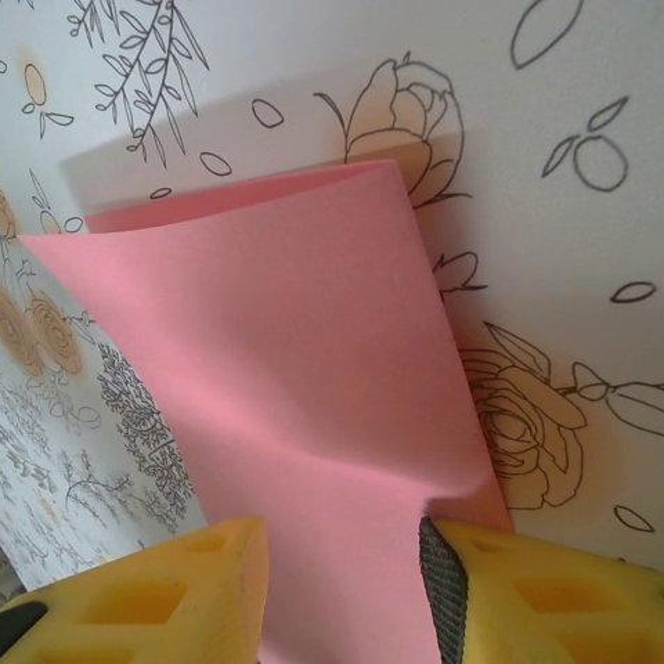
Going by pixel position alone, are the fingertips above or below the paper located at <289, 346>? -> Below
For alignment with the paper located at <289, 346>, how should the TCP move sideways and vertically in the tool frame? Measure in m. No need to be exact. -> Left by 0.01 m / up by 0.03 m
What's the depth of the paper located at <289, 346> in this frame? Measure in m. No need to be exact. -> 0.09 m
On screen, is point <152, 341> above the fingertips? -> Yes
